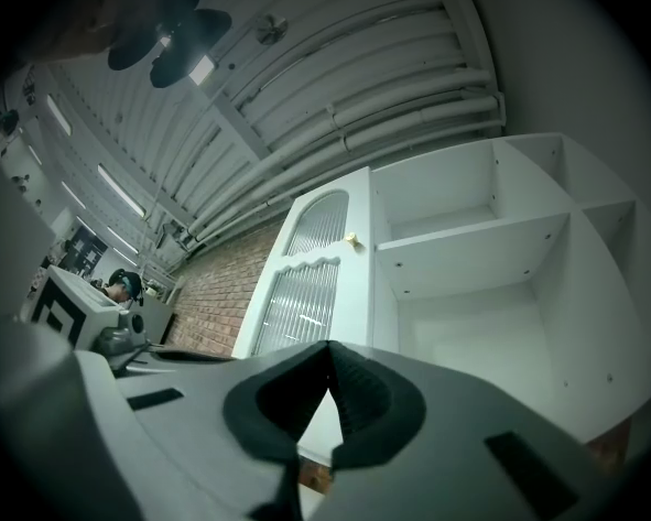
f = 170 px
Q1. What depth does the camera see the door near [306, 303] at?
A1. 29.7 centimetres

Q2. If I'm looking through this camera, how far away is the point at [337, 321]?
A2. 23.2 centimetres

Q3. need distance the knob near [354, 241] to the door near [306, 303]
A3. 14.0 centimetres

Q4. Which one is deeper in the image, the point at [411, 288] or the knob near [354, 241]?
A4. The point at [411, 288]

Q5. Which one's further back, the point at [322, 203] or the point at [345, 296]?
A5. The point at [322, 203]

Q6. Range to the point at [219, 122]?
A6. 97.1 centimetres

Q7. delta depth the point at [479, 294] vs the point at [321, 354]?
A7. 23.2 centimetres

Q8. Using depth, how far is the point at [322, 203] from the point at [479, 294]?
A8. 51.1 centimetres

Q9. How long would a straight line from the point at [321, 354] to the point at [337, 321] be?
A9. 14.3 centimetres

